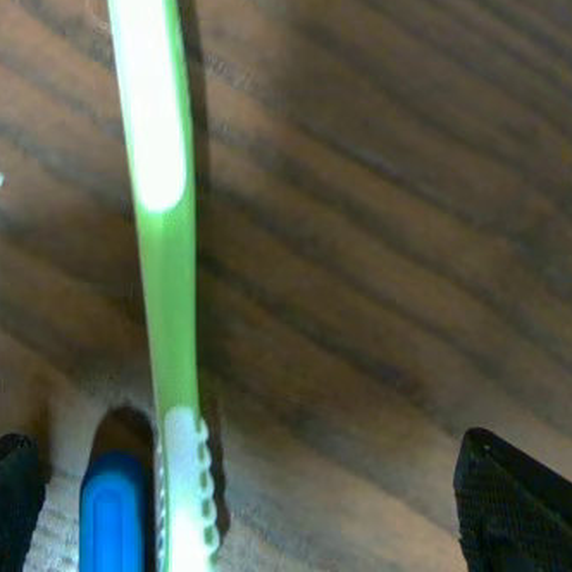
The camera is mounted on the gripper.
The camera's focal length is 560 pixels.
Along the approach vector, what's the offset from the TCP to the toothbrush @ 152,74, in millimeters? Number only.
13
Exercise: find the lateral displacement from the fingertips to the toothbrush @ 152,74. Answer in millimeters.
11 to the left
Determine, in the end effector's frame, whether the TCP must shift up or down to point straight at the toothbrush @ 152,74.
up
